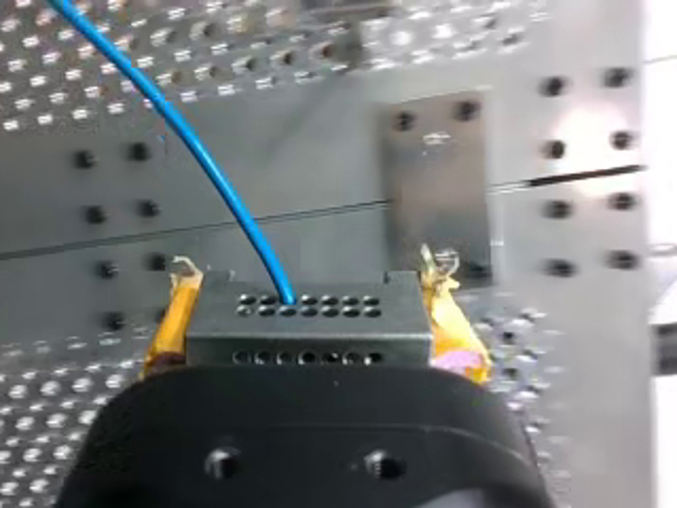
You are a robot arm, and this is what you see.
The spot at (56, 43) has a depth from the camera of 36.0cm.
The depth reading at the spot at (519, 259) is 35.6cm.
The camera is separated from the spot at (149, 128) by 36.3cm.
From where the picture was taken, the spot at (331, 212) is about 36.1cm away.
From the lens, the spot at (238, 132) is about 35.9cm away.
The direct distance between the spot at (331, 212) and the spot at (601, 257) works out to 14.9cm.
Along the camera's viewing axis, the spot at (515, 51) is 34.1cm out.
